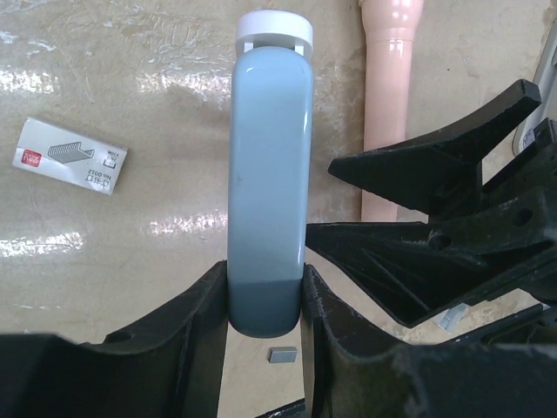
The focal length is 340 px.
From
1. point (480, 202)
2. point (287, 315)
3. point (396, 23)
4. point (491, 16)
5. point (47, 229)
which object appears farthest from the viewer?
point (491, 16)

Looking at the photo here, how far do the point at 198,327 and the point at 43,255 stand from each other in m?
0.20

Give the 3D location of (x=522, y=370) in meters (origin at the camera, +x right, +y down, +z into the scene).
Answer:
(0.022, 0.015, 0.031)

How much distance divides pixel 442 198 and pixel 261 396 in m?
0.24

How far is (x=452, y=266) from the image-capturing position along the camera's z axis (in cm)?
15.4

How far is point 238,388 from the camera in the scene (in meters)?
0.31

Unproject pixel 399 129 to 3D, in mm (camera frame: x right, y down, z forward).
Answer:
(94, -68, 277)

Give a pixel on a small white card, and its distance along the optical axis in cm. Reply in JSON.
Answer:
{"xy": [70, 154], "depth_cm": 19.9}

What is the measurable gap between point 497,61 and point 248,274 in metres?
0.37

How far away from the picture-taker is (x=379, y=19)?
0.25 meters

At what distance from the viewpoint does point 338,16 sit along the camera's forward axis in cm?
26.6

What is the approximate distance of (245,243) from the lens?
119 mm

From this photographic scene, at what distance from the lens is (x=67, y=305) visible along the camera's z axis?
23.3cm

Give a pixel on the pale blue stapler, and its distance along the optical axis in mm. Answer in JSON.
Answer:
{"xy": [268, 173], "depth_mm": 115}

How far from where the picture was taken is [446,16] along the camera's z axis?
1.012ft

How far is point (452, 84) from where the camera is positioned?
0.33m

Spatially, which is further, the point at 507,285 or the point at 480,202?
the point at 480,202

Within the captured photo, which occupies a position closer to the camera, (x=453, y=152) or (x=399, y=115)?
(x=453, y=152)

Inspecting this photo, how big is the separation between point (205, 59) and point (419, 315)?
0.691 feet

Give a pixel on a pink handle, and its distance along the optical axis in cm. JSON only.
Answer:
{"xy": [392, 87], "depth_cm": 26.3}
